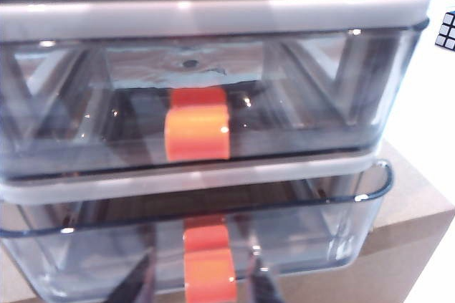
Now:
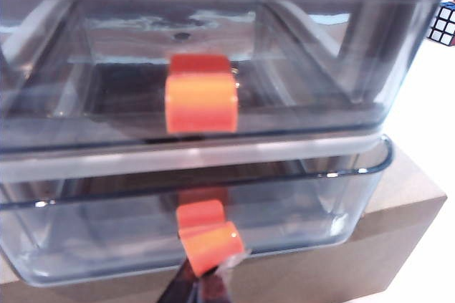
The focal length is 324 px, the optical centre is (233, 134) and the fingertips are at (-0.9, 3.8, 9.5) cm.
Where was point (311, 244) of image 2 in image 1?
[317, 267]
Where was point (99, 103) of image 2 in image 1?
[118, 125]
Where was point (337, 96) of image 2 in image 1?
[332, 119]
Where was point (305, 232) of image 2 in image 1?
[311, 255]
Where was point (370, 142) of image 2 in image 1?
[365, 162]
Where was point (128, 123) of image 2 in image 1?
[138, 149]
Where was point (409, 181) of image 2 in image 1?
[418, 195]
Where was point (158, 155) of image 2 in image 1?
[164, 179]
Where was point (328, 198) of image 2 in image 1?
[333, 221]
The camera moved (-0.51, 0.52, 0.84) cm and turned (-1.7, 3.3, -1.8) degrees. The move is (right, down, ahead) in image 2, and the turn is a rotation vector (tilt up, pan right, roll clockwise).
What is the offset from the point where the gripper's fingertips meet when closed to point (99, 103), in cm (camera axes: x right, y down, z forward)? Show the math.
Same point in image 1: (118, 125)
Lens distortion: small
With the camera's turn undone = (118, 125) rotated by (1.7, -3.3, 1.8) degrees = (97, 111)
Disparity in y = 111 − 103 = 8 px, too small to triangulate
Estimated depth ≈ 8.3 cm
Right of the camera = (x − centre x) × depth / focal length = (99 − 233) × 8.3 / 324 = -3.4 cm
Down from the camera = (y − centre y) × depth / focal length = (103 − 134) × 8.3 / 324 = -0.8 cm
Offset = (right, down, depth) − fingertips = (-3.4, -0.8, 8.3) − (-0.9, 3.8, 9.5) = (-2.5, -4.6, -1.2) cm
Is that point where the fingertips would close? no
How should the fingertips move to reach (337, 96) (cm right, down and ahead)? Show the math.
Same point in image 1: (332, 119)
Lens distortion: small
With the camera's turn undone = (332, 119) rotated by (1.7, -3.3, 1.8) degrees = (313, 112)
Disparity in x = 313 − 337 = -24 px
Pixels from centre = 313 − 233 = 80 px
Depth = (focal length × move right − pixels from centre × move ahead) / disparity = (324 × (-0.51) − 80 × 0.84) / (-24) = (-165.24 − 67.2) / (-24) = -232.44 / (-24) = 9.7 cm
Right of the camera = (x − centre x) × depth / focal length = (337 − 233) × 9.7 / 324 = 3.1 cm
Down from the camera = (y − centre y) × depth / focal length = (96 − 134) × 9.7 / 324 = -1.1 cm
Offset = (right, down, depth) − fingertips = (3.1, -1.1, 9.7) − (-0.9, 3.8, 9.5) = (4.0, -4.9, 0.2) cm
Is that point where the fingertips would close? no
